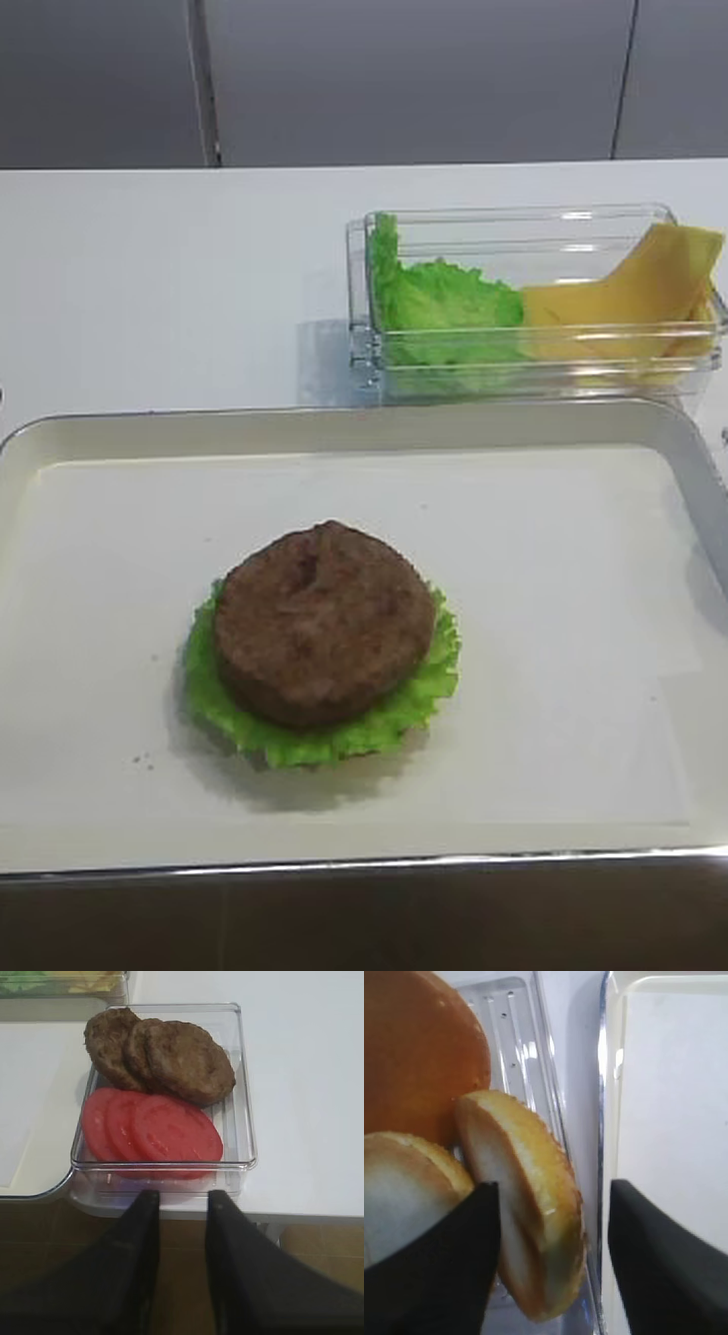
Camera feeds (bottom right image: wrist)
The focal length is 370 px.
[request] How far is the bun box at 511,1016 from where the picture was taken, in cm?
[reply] 20.2
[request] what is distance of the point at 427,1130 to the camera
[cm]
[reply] 17.5
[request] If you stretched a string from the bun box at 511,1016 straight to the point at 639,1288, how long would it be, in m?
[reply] 0.161
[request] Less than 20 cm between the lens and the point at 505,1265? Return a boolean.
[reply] True
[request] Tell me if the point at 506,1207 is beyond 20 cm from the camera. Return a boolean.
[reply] False
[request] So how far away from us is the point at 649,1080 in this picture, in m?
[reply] 0.196
